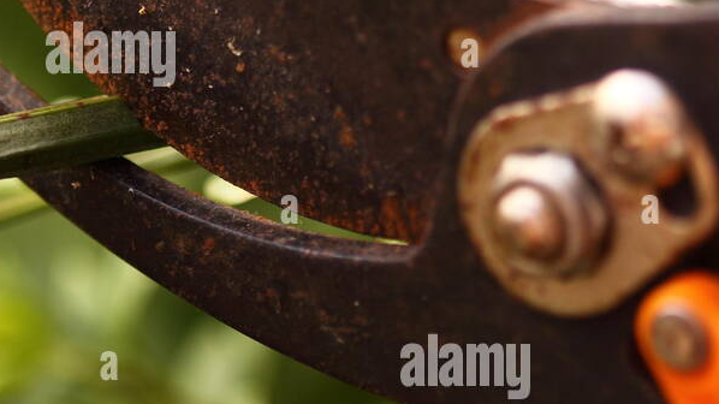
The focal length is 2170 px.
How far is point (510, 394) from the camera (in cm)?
22.8
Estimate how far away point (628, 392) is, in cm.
22.1
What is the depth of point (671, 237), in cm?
21.1
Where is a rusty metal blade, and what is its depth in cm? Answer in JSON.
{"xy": [277, 49], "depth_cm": 23.2}
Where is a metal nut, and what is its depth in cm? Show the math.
Pixel: (547, 213)
Edges: (512, 154), (580, 271)
Span in pixels = √((580 - 512)² + (271 - 154)²) = 135 px
Actual span ≈ 1.3 cm
Depth = focal length · actual span / span in pixels = 2170 · 1.3 / 135 = 20.9 cm
